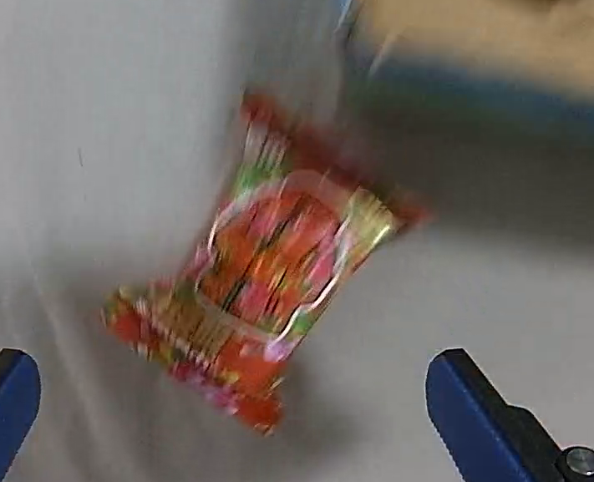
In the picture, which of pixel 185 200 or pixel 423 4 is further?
pixel 185 200

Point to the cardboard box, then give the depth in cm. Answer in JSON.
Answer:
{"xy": [544, 41], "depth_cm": 17.0}

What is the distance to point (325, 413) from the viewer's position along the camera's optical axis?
20.7 cm

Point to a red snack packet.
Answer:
(264, 271)

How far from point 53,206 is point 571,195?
0.226m

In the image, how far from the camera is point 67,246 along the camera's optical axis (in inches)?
8.31

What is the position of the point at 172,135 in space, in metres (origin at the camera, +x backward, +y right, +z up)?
(-0.205, -0.051, 0.043)

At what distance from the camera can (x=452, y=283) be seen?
20.1 centimetres

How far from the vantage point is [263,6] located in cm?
19.9

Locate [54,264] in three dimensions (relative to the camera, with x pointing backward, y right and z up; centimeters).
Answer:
(-21.2, -10.8, -1.2)

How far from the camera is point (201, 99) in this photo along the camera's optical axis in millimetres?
203

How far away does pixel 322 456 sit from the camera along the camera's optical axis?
0.207 metres

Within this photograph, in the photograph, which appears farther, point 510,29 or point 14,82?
point 14,82

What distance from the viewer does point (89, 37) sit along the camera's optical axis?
202mm

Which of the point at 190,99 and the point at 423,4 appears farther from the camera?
the point at 190,99

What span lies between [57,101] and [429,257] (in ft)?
0.570

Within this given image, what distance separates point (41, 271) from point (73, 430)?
0.258 ft

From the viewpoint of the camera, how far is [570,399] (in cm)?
19.7

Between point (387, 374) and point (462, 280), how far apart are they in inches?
1.91
